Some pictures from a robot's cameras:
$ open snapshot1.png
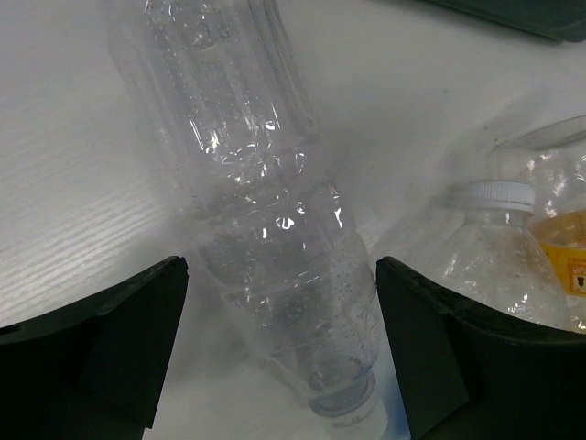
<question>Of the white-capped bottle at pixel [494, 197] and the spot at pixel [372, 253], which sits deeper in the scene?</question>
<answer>the spot at pixel [372, 253]</answer>
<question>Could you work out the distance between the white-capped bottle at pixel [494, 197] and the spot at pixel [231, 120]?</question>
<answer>Approximately 128 millimetres.</answer>
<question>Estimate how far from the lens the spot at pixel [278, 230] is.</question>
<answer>Estimated at 169 millimetres.</answer>
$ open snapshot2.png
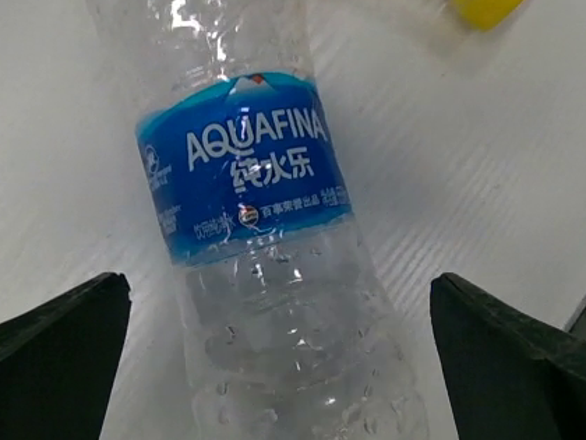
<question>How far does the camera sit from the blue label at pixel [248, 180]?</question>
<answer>141 millimetres.</answer>
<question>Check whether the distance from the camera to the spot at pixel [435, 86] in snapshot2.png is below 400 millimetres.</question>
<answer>Yes</answer>
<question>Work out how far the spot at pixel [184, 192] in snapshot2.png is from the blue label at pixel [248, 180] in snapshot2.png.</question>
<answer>approx 18 millimetres</answer>
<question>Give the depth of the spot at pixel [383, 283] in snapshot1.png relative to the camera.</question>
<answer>Roughly 139 millimetres.</answer>
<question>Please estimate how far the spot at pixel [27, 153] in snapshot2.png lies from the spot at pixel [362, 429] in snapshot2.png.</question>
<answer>Close to 148 millimetres.</answer>
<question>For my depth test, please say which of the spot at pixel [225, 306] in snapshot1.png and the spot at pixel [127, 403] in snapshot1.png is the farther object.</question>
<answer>The spot at pixel [225, 306] in snapshot1.png sits farther back.</answer>
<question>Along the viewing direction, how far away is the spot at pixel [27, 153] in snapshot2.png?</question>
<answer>It's about 195 millimetres away.</answer>
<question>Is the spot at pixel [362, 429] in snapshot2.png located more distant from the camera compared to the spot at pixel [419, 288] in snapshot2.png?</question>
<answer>No</answer>
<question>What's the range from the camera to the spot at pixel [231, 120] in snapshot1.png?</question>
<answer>Roughly 168 millimetres from the viewpoint.</answer>
